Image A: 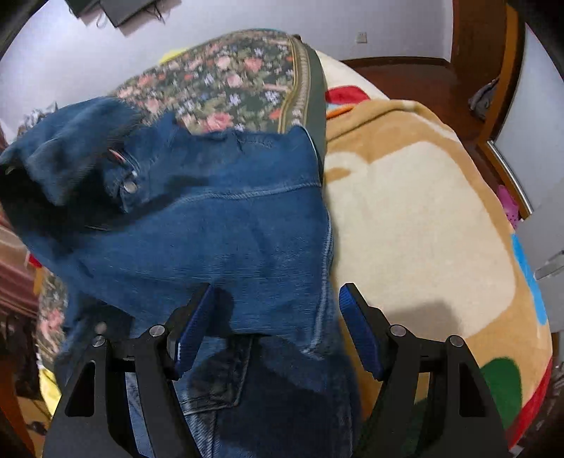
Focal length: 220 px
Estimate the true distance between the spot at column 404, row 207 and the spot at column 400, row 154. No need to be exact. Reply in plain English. I'd say 0.06 m.
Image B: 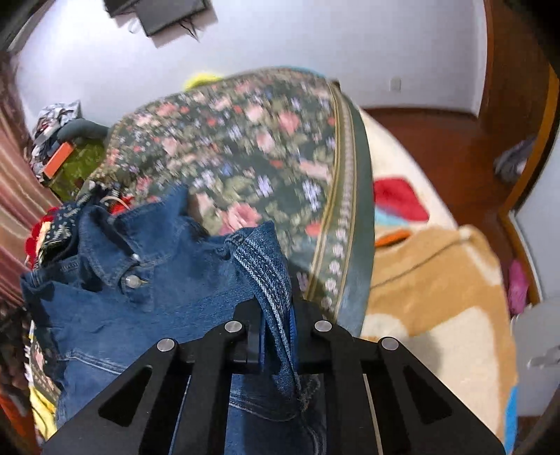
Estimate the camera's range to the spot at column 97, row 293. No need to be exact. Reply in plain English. I'd say 0.23 m.
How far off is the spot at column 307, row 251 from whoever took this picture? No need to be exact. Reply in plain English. Maybe 0.23 m.
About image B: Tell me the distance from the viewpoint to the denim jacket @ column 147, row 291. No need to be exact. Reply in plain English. Approximately 0.22 m.
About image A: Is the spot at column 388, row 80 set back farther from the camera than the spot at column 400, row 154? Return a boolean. True
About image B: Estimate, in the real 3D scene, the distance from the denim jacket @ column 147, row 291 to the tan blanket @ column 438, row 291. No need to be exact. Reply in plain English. It comes to 0.32 m.
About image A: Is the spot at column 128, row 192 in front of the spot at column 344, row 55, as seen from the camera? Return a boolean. True
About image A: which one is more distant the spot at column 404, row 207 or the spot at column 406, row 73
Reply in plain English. My answer is the spot at column 406, row 73.
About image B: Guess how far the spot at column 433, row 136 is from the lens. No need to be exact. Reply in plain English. 1.02 m, roughly.
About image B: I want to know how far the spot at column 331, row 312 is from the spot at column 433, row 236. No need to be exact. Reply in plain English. About 0.14 m, straight-line.
